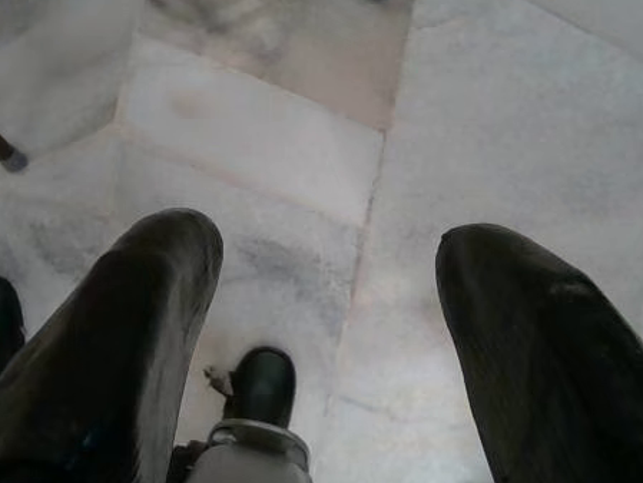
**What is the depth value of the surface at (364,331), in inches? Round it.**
I'd estimate 26 inches.

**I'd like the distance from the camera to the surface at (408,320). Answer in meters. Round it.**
0.66 meters or so.

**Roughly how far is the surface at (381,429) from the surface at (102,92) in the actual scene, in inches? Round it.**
I'd say 20 inches.

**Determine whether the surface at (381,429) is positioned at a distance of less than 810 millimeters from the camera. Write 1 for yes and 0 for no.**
1

